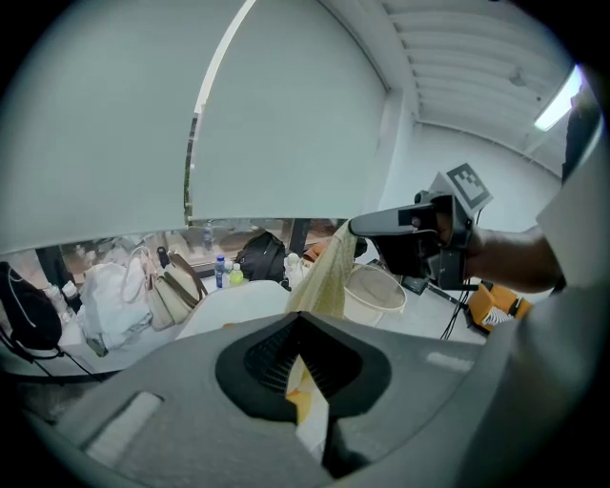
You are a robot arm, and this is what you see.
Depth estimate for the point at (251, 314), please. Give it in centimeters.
It's roughly 53.7 cm from the lens.
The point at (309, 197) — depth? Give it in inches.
It's 40.3 in away.
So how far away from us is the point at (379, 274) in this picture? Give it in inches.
I'd estimate 49.8 in.
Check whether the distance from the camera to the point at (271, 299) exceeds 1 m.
No
